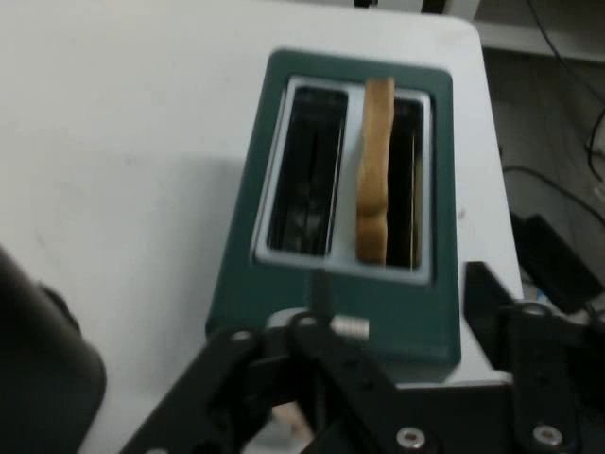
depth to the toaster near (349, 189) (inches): 12.6
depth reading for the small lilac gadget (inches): no small lilac gadget in this image
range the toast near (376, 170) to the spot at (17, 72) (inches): 17.8
